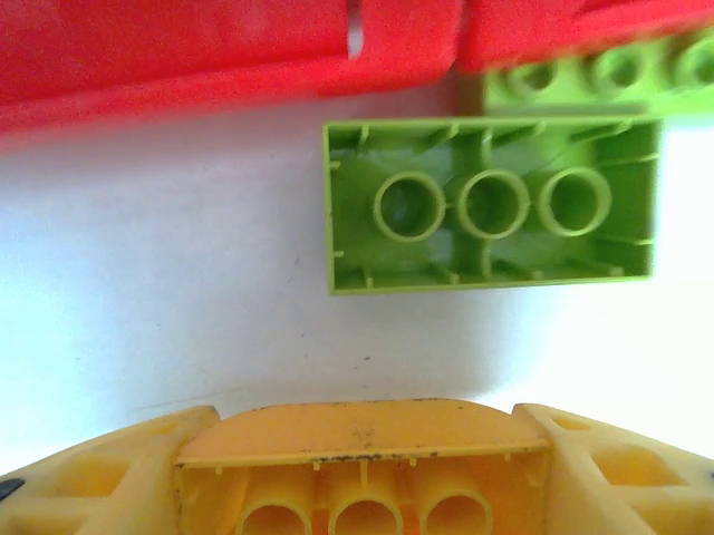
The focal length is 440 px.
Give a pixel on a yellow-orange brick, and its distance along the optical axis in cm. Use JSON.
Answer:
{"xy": [364, 447], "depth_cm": 6.4}

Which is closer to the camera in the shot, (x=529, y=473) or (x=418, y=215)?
(x=529, y=473)

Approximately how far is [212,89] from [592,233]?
0.082 m

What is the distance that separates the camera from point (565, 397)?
114 millimetres

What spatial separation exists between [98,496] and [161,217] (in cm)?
6.0

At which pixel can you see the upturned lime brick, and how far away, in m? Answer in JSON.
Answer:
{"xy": [492, 206], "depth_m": 0.094}

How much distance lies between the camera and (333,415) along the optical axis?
76mm

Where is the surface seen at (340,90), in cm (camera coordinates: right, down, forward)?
(-0.3, -3.0, 7.4)

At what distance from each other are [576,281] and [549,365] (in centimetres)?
3.6

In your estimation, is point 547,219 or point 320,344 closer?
point 547,219

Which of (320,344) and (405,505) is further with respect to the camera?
(320,344)

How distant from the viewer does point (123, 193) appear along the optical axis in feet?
0.326

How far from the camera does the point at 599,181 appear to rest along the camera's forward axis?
8.4 cm

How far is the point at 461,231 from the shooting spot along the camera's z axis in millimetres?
95

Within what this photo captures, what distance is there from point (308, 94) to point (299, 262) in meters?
0.042

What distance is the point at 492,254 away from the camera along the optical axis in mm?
100

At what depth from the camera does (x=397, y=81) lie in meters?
0.073

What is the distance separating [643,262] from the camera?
0.086m

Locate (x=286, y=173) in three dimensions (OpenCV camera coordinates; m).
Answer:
(-0.016, -0.022, 0.101)
